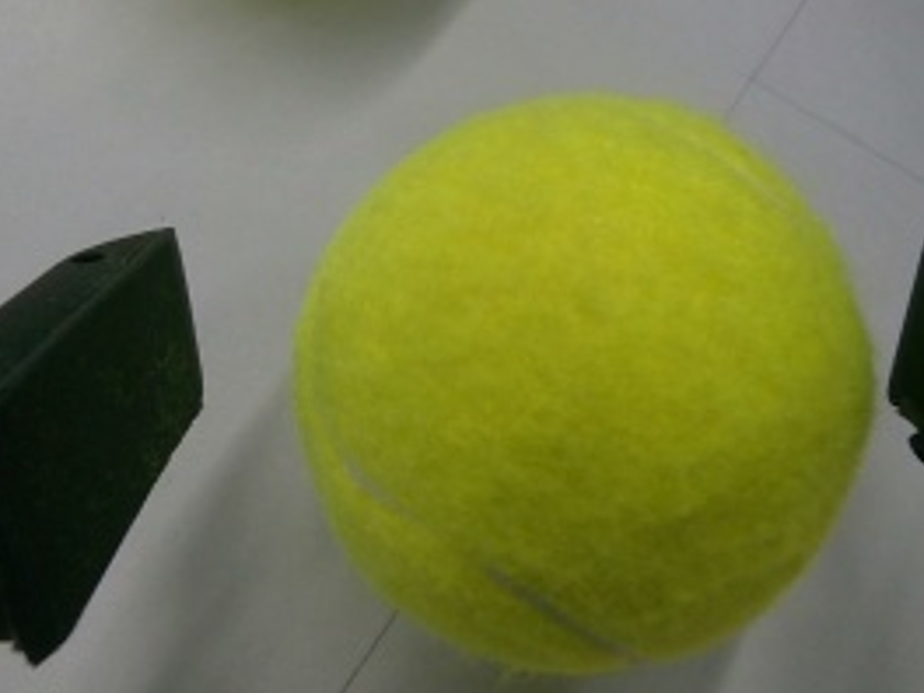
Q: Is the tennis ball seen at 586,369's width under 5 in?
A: Yes.
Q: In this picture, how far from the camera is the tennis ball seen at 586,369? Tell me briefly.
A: The camera sees the tennis ball seen at 586,369 at a depth of 2.5 in.
